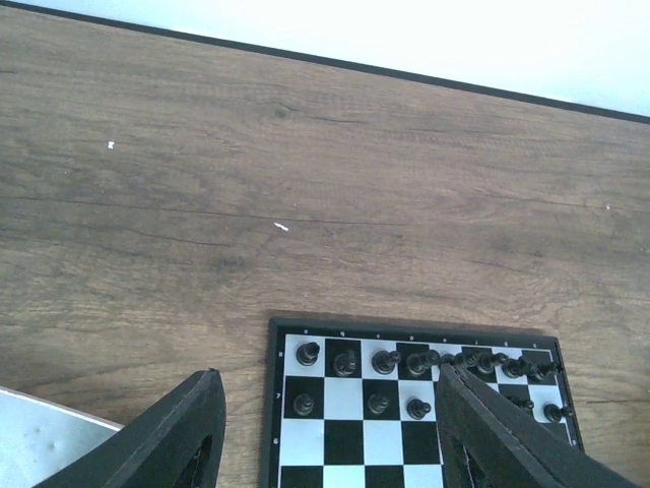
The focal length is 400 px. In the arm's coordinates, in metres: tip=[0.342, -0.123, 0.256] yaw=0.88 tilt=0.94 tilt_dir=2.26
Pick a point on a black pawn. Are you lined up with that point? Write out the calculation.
Black pawn: pixel (308, 351)
Where the gripper would land if it went straight down: (256, 435)
Offset right in the image ≈ 0.036 m
Offset up in the image ≈ 0.061 m
Image right, in the arm's axes = (cos(yaw), sin(yaw)) = (cos(0.88), sin(0.88)) = (0.637, 0.771)
Image up, in the arm's axes = (-sin(yaw), cos(yaw)) = (-0.771, 0.637)
Move = offset right · image right + offset up · image up = 0.036 · (0.637, 0.771) + 0.061 · (-0.771, 0.637) = (-0.024, 0.067) m
New position = tip + move = (0.342, -0.123) + (-0.024, 0.067) = (0.318, -0.056) m
Length of the move = √((-0.024)² + 0.067²) = 0.071 m
Lined up (within 0.02 m)? 0.071 ≥ 0.02, so no
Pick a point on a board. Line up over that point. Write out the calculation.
Board: pixel (341, 446)
Where the gripper would land if it went straight down: (256, 435)
Offset right in the image ≈ 0.064 m
Offset up in the image ≈ -0.010 m
Image right, in the arm's axes = (cos(yaw), sin(yaw)) = (cos(0.88), sin(0.88)) = (0.637, 0.771)
Image up, in the arm's axes = (-sin(yaw), cos(yaw)) = (-0.771, 0.637)
Move = offset right · image right + offset up · image up = 0.064 · (0.637, 0.771) + (-0.010) · (-0.771, 0.637) = (0.048, 0.043) m
New position = tip + move = (0.342, -0.123) + (0.048, 0.043) = (0.390, -0.080) m
Length of the move = √(0.048² + 0.043²) = 0.064 m
Lined up to begin with (within 0.02 m)? 0.064 ≥ 0.02, so no
